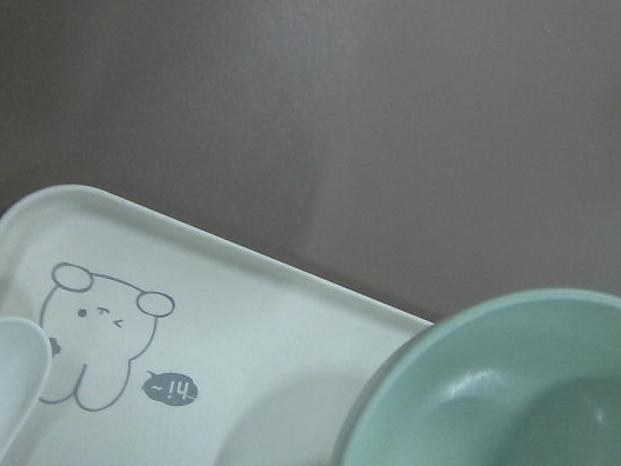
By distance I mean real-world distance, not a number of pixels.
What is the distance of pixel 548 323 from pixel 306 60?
190mm

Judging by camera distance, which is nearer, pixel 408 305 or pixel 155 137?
pixel 155 137

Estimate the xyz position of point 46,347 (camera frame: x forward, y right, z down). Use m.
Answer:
(0.224, -0.111, 0.048)

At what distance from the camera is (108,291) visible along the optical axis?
0.837ft

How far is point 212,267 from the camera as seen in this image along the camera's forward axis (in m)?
0.281

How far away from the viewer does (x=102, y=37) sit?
252mm

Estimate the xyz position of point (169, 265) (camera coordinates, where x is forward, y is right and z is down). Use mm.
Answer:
(270, -70, 16)

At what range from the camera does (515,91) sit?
1.284ft

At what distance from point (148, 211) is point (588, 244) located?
0.348 metres

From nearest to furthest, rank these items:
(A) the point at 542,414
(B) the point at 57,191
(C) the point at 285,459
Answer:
(A) the point at 542,414 → (B) the point at 57,191 → (C) the point at 285,459

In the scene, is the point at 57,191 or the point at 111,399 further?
the point at 111,399

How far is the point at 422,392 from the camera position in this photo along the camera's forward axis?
0.195m

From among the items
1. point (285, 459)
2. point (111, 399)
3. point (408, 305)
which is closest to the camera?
point (111, 399)

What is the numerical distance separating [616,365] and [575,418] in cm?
2.5

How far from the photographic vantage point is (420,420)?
7.79 inches

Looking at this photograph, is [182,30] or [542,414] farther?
[182,30]

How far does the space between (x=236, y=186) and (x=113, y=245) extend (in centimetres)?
7.0

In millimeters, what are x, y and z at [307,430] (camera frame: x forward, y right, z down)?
(314, -2, 113)

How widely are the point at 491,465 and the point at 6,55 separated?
259 mm

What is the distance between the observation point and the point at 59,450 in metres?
0.246

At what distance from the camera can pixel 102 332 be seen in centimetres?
25.5

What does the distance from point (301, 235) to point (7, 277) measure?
5.86 inches

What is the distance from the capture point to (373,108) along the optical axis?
13.00 inches
